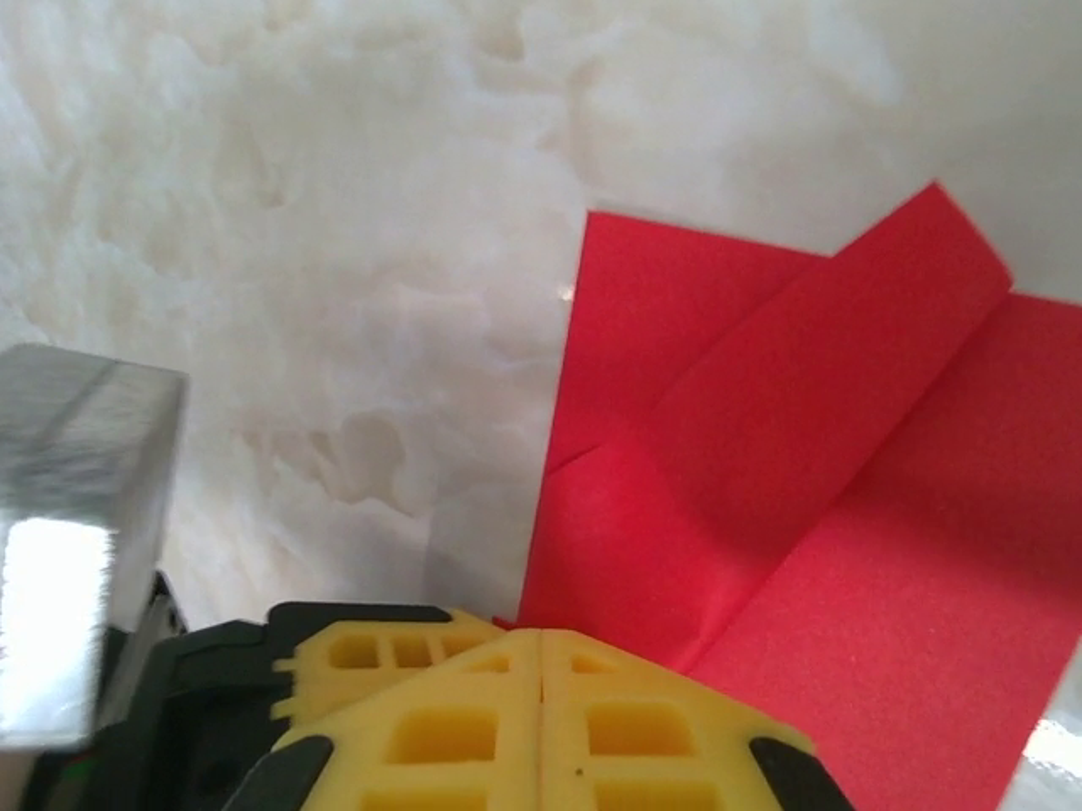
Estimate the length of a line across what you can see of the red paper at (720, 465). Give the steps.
Physical span ≈ 8.4 cm
Endpoints: (553, 436), (1032, 520)
Apparent span = √((1032 − 553)² + (520 − 436)²) = 486 px
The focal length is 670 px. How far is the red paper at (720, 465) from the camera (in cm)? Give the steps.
Distance = focal length × physical span / apparent span = 670 × 8.4 / 486 = 11.6 cm
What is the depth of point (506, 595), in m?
0.159
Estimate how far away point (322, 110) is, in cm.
16.5
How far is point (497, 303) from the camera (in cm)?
14.5
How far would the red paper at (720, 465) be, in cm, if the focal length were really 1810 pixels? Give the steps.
Distance = focal length × physical span / apparent span = 1810 × 8.4 / 486 = 31.3 cm
